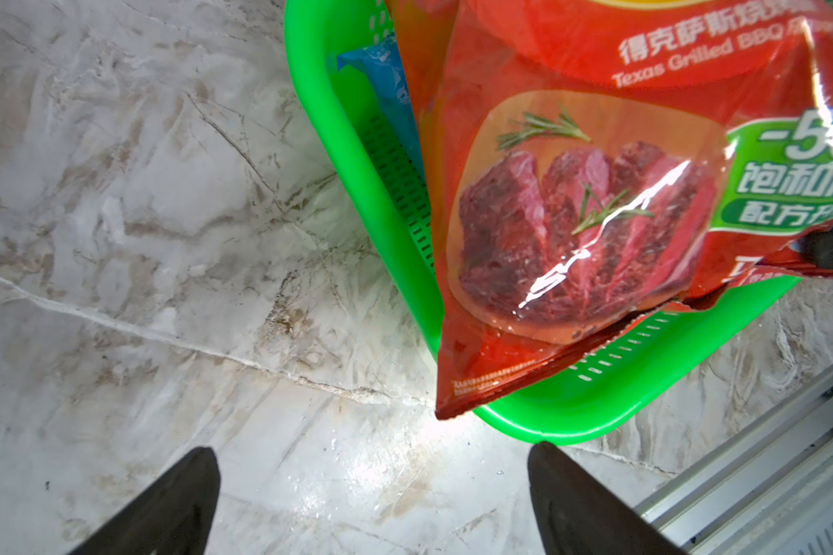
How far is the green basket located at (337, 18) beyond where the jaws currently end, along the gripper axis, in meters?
0.144 meters.
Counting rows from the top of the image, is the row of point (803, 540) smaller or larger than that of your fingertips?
Larger.
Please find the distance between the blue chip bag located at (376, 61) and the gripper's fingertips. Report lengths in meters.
0.175 meters.
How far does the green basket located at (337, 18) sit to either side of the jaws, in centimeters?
Left by 1.8 centimeters.
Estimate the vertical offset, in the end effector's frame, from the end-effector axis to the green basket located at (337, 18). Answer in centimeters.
Up by 12.2 centimeters.
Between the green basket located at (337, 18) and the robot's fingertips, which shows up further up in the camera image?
The green basket located at (337, 18).
